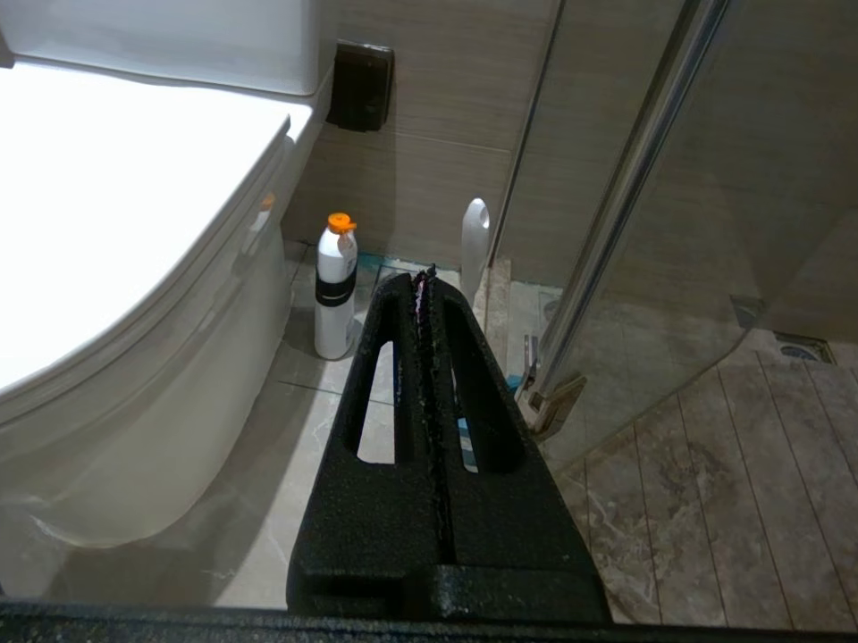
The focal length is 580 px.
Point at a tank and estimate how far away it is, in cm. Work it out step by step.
Location: (239, 43)
Endpoints: (10, 47), (334, 47)
Span in pixels = 334 - 10 = 324 px
True span: about 41.1 cm
Distance = focal length * true span / span in pixels = 580 * 41.1 / 324 = 73.6 cm
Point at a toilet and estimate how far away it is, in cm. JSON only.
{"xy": [37, 279], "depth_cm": 44.3}
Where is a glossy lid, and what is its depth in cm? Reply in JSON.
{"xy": [9, 217], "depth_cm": 49.3}
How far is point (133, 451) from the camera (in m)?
0.61
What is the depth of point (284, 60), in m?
0.68
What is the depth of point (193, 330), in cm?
50.6
